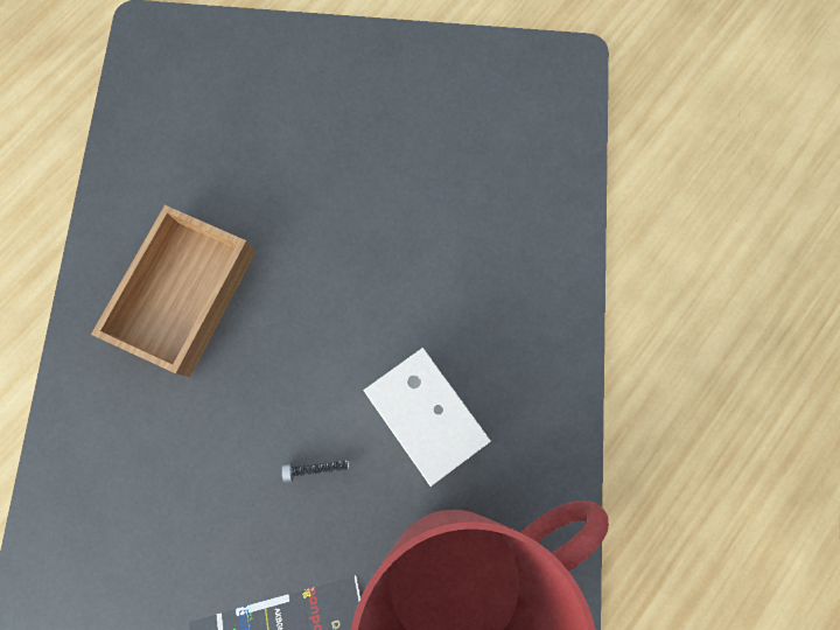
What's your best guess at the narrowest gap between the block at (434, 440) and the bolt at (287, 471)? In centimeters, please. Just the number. 3.2
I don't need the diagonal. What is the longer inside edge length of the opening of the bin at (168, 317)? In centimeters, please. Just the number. 8.3
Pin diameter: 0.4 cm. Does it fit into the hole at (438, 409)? yes
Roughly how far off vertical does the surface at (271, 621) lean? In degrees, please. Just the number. 78
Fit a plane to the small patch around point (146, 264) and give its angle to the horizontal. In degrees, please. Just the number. 89
